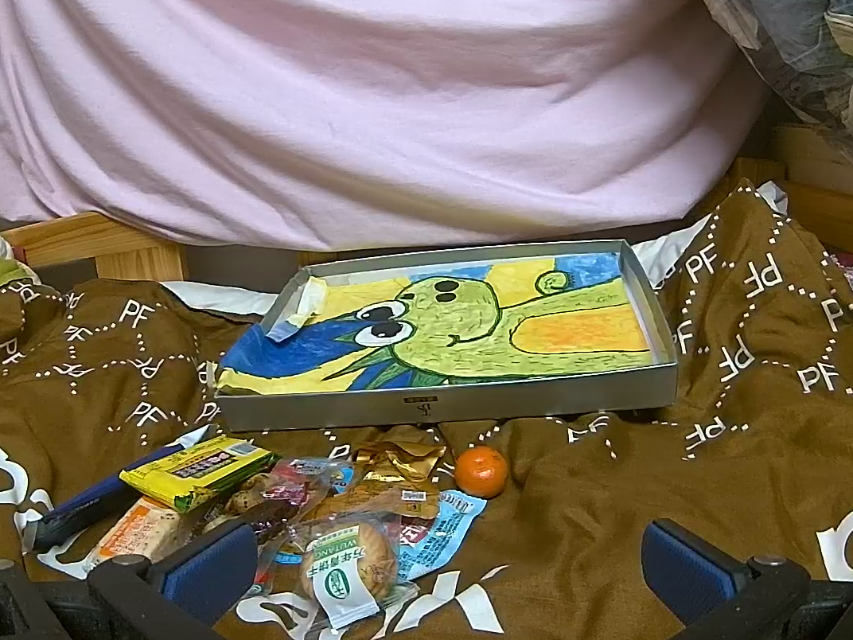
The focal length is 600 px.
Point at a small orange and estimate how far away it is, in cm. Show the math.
Position in the image: (481, 471)
Edges: (455, 462), (507, 479)
Size in the image = √((507 - 455)² + (479 - 462)²) = 55 px
True size ≈ 3.4 cm
Depth = focal length · true size / size in the image = 600 · 3.4 / 55 = 37.1 cm
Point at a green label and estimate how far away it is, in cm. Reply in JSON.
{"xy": [348, 573], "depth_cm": 26.5}
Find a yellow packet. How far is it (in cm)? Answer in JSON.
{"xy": [196, 466], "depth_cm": 35.1}
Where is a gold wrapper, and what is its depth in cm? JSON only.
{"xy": [399, 462], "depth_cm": 38.2}
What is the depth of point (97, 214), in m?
0.595
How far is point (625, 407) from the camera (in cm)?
40.8
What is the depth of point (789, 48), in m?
0.393
